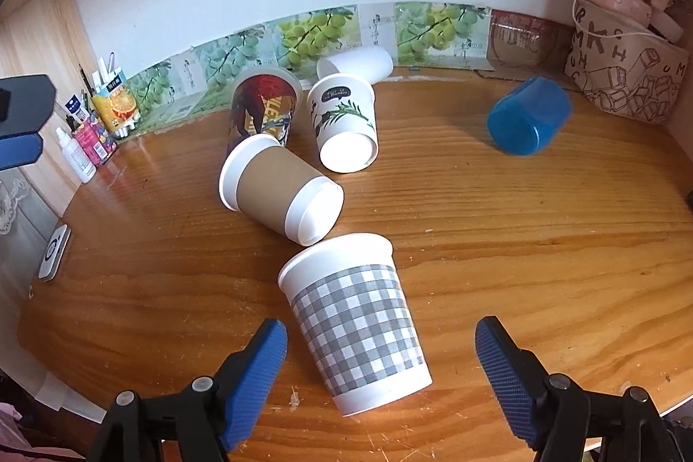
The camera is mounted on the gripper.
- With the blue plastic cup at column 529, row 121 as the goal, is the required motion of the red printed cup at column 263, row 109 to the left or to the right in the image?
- right
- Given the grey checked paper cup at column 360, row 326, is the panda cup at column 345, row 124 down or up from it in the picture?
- up
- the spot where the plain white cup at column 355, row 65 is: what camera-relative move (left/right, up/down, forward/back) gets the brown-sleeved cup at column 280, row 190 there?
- 3.8 centimetres right, 18.5 centimetres up and 13.3 centimetres forward
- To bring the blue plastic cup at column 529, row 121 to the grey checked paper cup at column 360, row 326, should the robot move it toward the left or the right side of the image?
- left
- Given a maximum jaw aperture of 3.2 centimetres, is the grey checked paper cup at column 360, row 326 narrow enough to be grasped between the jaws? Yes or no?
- no
